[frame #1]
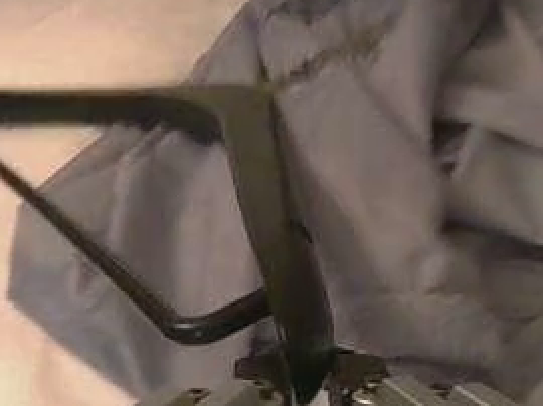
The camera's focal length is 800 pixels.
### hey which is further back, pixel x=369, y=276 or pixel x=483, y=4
pixel x=483, y=4

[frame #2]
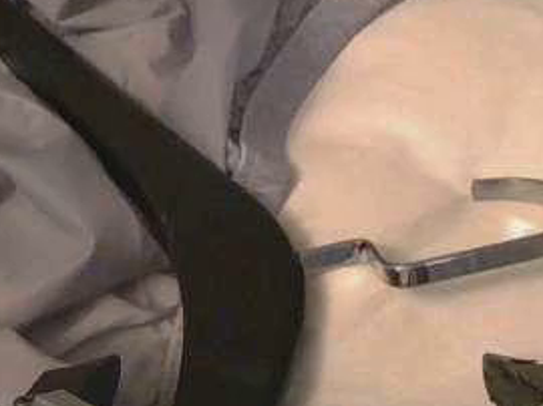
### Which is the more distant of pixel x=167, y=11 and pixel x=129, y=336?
pixel x=167, y=11

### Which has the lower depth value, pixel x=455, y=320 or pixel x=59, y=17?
pixel x=455, y=320

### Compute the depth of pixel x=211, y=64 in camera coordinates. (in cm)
27.6

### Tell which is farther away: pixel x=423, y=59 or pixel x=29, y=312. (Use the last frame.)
pixel x=423, y=59

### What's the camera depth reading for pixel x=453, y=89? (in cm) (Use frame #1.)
40.4

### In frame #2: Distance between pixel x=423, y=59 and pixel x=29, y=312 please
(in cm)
17.9

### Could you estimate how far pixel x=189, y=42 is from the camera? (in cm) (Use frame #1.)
51.7

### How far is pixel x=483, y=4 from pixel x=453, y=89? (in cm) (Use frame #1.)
6.6

